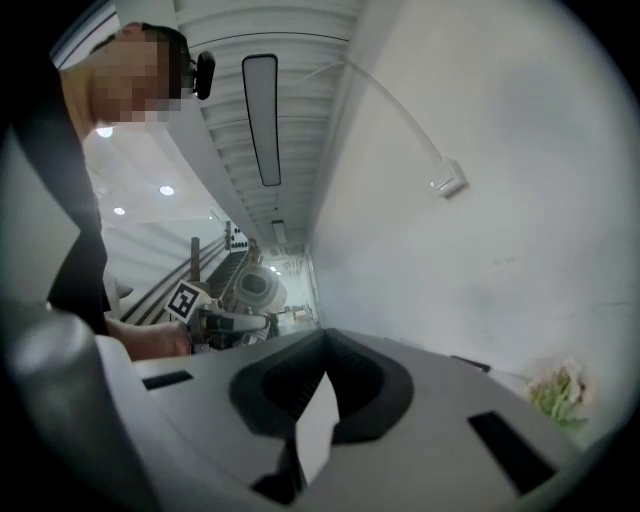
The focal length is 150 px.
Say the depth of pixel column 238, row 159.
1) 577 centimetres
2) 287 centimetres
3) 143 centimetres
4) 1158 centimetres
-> 3) 143 centimetres
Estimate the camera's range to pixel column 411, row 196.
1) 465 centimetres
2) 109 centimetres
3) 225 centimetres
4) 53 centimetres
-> 4) 53 centimetres
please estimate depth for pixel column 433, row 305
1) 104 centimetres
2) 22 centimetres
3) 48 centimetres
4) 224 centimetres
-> 3) 48 centimetres
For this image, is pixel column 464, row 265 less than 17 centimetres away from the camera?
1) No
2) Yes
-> 1) No
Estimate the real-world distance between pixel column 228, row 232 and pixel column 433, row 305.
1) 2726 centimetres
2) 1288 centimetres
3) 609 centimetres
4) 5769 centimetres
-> 3) 609 centimetres
